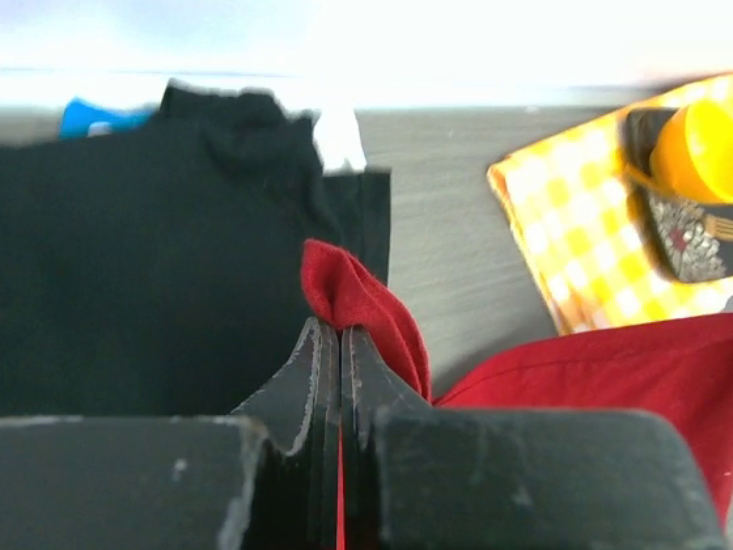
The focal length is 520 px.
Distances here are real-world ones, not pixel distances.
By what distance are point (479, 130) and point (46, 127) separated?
1.132 ft

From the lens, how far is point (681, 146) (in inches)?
19.84

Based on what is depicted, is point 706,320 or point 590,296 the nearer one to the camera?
point 706,320

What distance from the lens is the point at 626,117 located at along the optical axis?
0.54m

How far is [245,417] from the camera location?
0.08 meters

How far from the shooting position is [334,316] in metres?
0.14

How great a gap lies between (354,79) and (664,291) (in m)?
0.37

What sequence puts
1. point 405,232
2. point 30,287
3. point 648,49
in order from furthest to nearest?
point 648,49 > point 405,232 > point 30,287

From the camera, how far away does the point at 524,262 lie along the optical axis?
0.46 meters

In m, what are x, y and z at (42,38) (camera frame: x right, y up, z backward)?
(-0.183, 0.133, -0.280)

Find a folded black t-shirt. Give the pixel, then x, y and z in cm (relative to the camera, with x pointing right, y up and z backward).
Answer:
[126,279], at (-12.0, -0.2, -25.3)

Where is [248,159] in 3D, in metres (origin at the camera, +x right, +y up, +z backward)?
(-0.066, 0.064, -0.282)

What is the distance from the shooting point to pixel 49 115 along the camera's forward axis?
0.29m

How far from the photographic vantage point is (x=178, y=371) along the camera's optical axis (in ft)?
0.84

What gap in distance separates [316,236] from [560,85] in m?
0.37

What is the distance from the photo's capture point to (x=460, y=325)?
0.42 metres

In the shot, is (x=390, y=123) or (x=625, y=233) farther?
(x=625, y=233)

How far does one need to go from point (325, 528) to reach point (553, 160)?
477 millimetres
